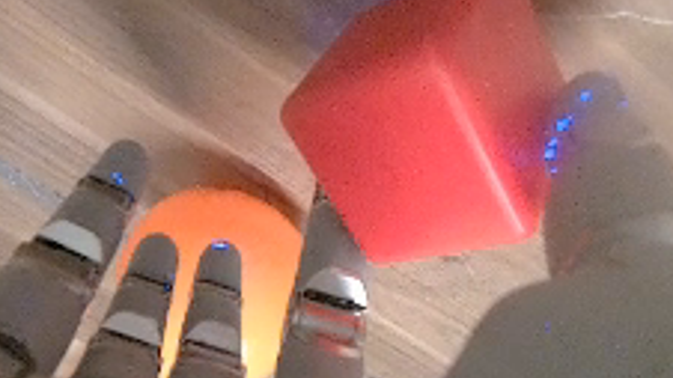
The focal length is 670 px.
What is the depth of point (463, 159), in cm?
11.9
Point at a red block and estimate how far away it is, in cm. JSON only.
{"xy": [418, 105], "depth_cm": 11.6}
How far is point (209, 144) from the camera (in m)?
0.241
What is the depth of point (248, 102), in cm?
21.2
